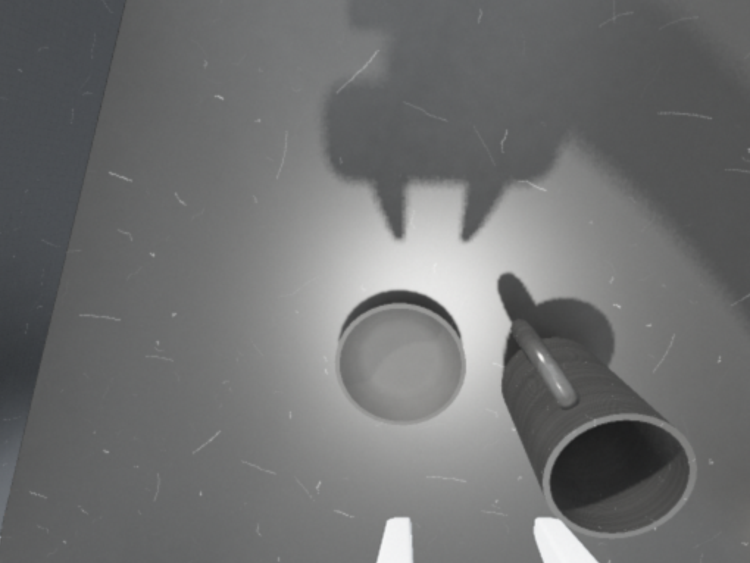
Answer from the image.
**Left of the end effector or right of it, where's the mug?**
right

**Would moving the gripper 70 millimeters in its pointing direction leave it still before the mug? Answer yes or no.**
Yes.

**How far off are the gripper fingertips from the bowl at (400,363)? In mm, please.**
183

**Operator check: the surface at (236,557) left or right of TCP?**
left

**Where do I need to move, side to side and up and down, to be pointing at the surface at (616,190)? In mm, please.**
right by 111; up by 87

